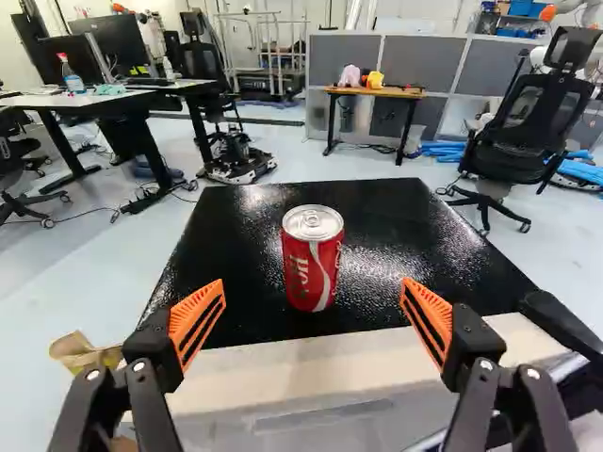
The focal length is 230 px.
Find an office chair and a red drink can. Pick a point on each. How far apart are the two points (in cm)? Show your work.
Office chair: pixel (515, 142), depth ≈ 137.7 cm
Red drink can: pixel (313, 259), depth ≈ 19.5 cm
Difference in the image plane ≈ 140.9 cm
Depth difference = 137.7 - 19.5 = 118.2 cm
Straight-line distance = sqrt(difference in the image plane^2 + depth difference^2) = sqrt(140.9^2 + 118.2^2) = 183.9 cm
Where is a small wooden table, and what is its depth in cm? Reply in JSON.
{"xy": [376, 91], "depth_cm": 220.4}
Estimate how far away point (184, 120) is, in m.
4.040
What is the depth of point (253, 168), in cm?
216.6
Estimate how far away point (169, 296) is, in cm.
25.6
